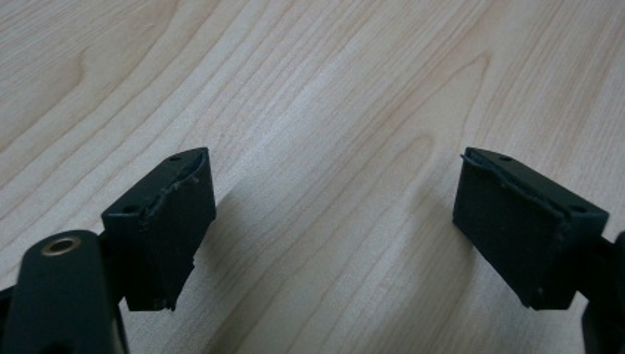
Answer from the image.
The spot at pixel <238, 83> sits 4.9 in from the camera.
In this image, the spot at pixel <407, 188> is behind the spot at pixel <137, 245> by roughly 1.8 in.
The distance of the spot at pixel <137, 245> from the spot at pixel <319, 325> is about 2.1 in.
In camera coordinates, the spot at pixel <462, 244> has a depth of 3.9 in.
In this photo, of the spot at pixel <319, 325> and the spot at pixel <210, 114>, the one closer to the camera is the spot at pixel <319, 325>.
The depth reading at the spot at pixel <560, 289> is 2.7 in.
